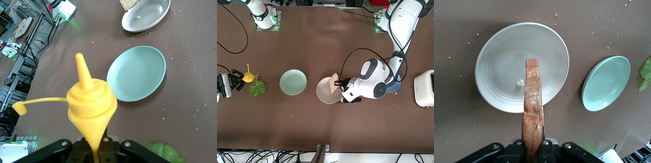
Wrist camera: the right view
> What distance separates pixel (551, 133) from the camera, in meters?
0.459 meters.
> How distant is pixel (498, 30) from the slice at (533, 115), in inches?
7.3 inches.
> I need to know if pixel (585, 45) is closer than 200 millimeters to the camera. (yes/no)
No.
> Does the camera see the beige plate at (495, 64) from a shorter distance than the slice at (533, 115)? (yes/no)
No.
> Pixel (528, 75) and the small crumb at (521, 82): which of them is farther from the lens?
The small crumb at (521, 82).
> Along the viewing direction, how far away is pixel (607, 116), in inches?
23.2 inches.
